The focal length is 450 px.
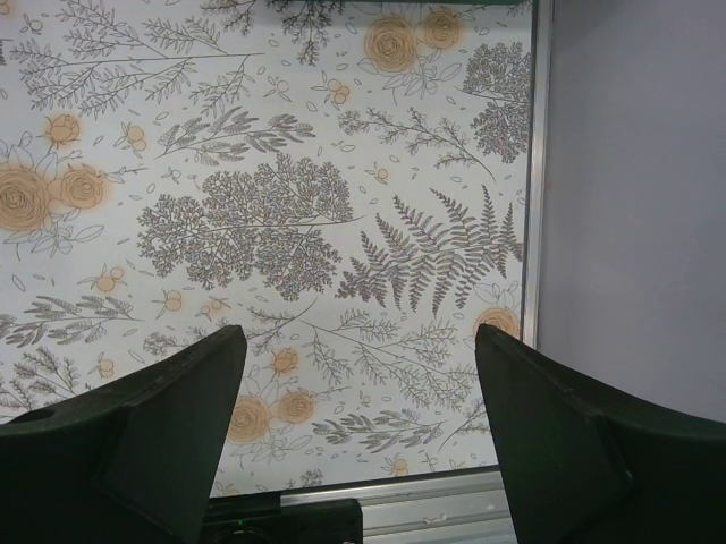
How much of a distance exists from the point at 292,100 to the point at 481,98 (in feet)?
0.472

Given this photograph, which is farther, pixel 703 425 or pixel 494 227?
pixel 494 227

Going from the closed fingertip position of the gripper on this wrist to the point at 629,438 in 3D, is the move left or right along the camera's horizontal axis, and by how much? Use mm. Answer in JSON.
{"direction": "right", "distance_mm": 39}

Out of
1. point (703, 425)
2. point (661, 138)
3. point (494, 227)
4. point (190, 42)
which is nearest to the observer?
point (703, 425)

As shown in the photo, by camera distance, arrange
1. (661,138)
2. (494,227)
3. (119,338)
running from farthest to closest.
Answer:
1. (494,227)
2. (119,338)
3. (661,138)

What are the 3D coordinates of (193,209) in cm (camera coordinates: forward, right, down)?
(31.6, -12.1, -4.8)

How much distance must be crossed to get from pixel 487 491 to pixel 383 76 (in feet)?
1.180

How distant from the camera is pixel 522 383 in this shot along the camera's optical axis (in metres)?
0.105

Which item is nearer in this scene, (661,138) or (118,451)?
(118,451)

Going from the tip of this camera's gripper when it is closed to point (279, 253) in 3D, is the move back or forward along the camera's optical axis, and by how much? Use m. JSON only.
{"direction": "forward", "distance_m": 0.182}

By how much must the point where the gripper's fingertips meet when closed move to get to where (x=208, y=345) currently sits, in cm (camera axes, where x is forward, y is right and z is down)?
(-3.0, -4.0, -0.1)

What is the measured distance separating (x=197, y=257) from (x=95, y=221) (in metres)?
0.072

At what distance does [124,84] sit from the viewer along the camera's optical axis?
0.297 m

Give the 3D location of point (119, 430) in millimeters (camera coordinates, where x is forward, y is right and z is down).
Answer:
(73, -41, 25)

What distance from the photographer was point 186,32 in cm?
29.9

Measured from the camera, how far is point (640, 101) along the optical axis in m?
0.291

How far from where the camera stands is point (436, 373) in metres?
0.368

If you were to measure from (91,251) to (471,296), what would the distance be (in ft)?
0.936

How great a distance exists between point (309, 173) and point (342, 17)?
113mm

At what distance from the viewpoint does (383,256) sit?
1.134 ft

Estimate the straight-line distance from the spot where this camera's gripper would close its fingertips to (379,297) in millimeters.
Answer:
201

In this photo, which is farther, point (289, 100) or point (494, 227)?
point (494, 227)

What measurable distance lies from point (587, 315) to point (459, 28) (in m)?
0.242

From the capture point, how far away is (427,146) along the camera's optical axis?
33.9 cm

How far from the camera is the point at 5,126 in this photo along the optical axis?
28.8cm

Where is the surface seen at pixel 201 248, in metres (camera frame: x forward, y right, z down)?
(0.321, -0.117, -0.020)

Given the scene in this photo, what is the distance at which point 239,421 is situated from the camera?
0.345 m
